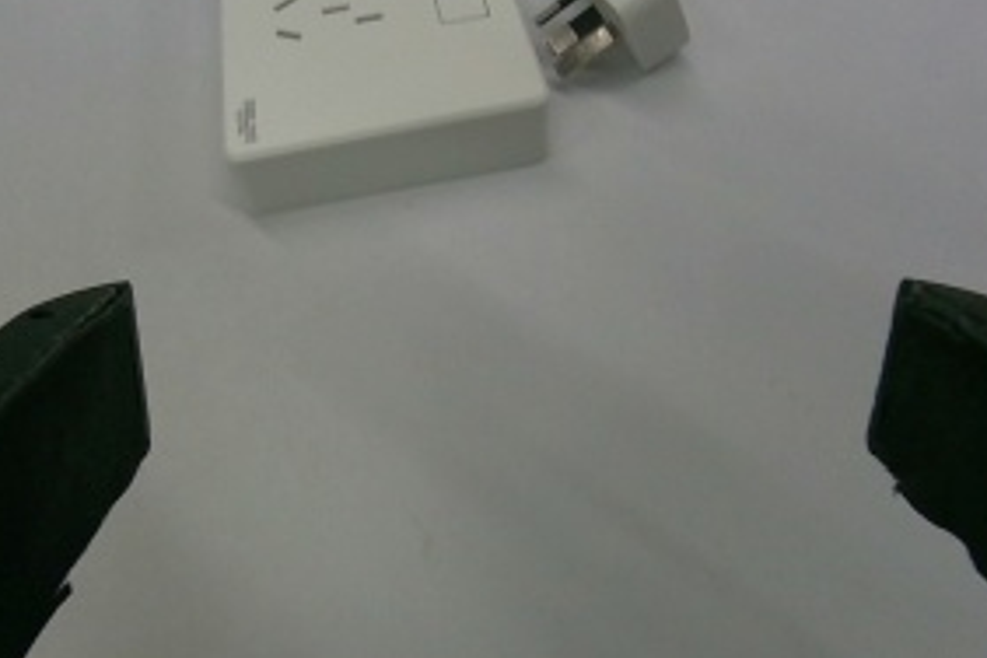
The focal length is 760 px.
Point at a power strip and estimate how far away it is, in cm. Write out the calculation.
Pixel: (383, 85)
Opposite edges: (221, 23), (519, 14)
Span in pixels = sqrt((519 - 221)^2 + (23 - 14)^2) = 298 px
Real span: about 8.6 cm
Distance = focal length * real span / span in pixels = 760 * 8.6 / 298 = 21.9 cm
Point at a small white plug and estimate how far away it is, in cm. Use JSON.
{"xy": [621, 8], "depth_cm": 20.4}
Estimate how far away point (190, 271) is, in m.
0.207
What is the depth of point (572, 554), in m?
0.161
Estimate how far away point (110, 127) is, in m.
0.237
